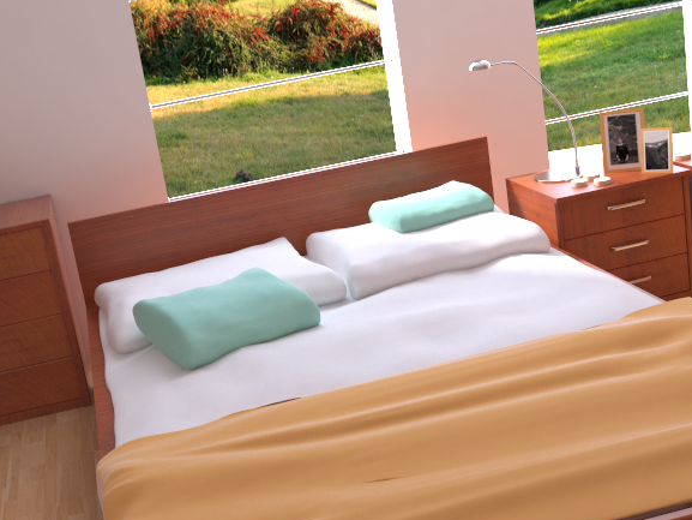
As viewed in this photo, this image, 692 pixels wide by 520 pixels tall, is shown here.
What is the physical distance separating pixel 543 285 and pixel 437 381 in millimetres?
719

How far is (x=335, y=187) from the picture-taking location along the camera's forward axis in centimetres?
354

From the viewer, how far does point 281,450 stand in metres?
2.08

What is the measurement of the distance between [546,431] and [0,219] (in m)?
1.96

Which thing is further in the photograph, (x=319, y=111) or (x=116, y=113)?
(x=319, y=111)

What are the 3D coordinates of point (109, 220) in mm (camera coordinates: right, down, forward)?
(-760, -127, 3370)

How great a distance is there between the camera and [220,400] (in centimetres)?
243

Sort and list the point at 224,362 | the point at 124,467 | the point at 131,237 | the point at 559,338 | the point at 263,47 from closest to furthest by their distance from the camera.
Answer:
the point at 124,467, the point at 559,338, the point at 224,362, the point at 131,237, the point at 263,47

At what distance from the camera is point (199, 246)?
11.4ft

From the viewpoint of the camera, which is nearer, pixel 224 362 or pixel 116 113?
pixel 224 362

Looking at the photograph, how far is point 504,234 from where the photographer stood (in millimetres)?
3138

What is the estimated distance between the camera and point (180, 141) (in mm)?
5691

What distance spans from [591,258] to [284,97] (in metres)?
2.82

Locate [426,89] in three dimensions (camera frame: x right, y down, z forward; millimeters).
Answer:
(282, -604, 3807)

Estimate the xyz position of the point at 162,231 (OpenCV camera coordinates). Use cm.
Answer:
(-60, -9, 342)

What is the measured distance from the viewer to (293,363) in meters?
2.57

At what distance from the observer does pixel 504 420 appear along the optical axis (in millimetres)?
2077

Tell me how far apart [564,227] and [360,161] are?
891 mm

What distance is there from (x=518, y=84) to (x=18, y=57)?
5.77 feet

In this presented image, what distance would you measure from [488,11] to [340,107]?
7.02 ft

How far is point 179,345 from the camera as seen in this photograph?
8.65 feet

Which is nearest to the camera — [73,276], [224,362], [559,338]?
[559,338]

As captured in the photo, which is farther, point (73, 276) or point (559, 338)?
point (73, 276)
